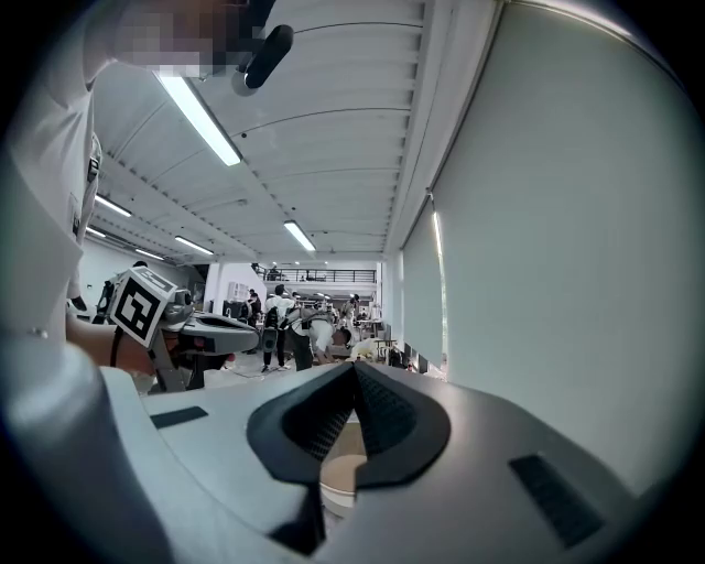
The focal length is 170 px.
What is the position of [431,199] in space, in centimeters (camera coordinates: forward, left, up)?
(174.0, -88.0, 90.9)

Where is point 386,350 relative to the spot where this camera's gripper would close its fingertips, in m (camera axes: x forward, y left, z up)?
(2.049, -0.425, -0.946)

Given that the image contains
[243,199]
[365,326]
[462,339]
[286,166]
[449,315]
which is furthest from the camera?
[365,326]

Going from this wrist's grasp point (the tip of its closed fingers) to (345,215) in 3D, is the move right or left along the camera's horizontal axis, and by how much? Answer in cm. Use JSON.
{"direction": "left", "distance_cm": 17.8}

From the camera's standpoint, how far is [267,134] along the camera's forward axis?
1274mm

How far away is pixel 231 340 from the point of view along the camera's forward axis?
0.593 ft

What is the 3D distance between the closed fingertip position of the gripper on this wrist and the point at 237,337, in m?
0.171

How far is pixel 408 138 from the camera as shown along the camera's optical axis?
129.5 centimetres

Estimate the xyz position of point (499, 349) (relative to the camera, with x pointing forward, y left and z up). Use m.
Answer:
(0.671, -0.753, -0.376)

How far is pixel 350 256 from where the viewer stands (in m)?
4.519

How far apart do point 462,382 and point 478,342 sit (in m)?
0.368

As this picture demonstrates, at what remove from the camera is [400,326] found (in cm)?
314.9

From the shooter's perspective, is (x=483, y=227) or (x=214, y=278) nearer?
(x=483, y=227)

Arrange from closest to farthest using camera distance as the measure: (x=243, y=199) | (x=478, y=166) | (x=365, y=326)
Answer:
(x=478, y=166), (x=243, y=199), (x=365, y=326)

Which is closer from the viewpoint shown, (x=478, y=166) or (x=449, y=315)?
(x=478, y=166)

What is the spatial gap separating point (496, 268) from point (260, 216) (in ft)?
11.578

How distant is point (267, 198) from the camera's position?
2.263m

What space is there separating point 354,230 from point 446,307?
2.588 meters

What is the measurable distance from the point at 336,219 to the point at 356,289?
2.221 metres

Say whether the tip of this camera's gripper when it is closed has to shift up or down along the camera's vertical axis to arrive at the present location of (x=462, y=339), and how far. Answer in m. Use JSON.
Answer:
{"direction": "down", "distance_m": 0.405}

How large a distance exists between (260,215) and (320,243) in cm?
165.5

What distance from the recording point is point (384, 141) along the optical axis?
142.6 cm

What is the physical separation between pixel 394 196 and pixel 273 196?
1.875m

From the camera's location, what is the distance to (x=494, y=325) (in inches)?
29.38

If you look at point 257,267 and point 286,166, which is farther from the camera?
point 257,267

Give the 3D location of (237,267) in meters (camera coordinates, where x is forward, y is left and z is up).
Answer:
(4.818, 3.891, 0.358)

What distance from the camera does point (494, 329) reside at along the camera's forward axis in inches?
29.21
